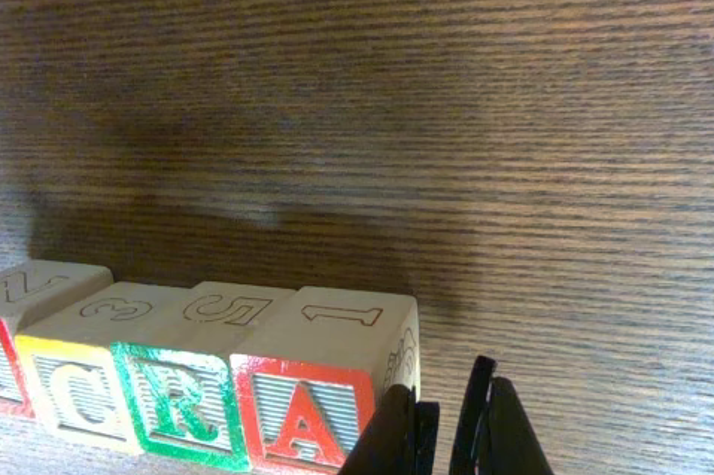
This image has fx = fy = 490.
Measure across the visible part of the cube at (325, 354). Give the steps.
True size ≈ 4.0 cm
Endpoints: (325, 289), (325, 474)
Apparent size = 474 - 289 = 185 px
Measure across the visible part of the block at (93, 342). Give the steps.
True size ≈ 3.9 cm
Endpoints: (64, 439), (110, 286)
Apparent size = √((110 - 64)² + (439 - 286)²) = 160 px
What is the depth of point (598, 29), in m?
0.086
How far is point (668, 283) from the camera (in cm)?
9.8
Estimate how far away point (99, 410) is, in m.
0.113
